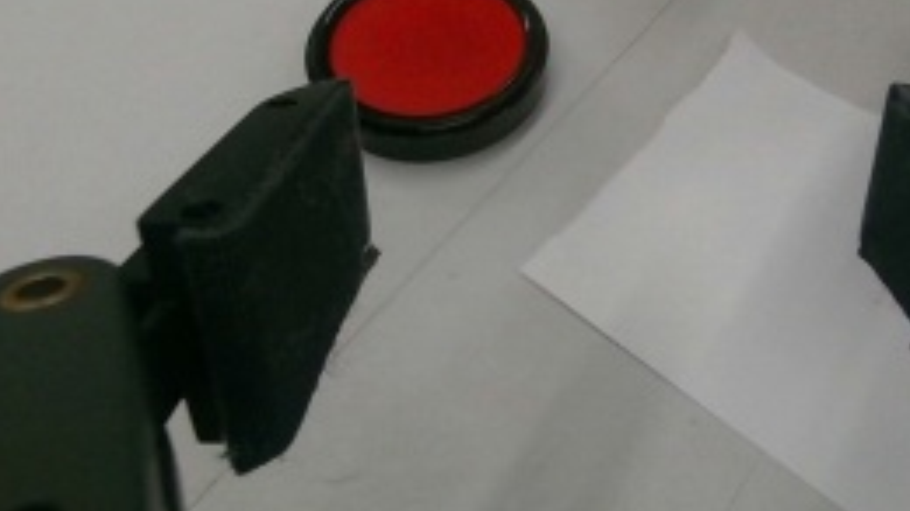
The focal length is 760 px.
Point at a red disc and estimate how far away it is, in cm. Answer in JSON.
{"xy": [428, 36], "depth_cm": 22.0}
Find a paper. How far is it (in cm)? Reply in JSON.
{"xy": [705, 264], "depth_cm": 19.5}
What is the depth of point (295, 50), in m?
0.232
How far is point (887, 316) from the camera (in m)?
0.189
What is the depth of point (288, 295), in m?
0.083
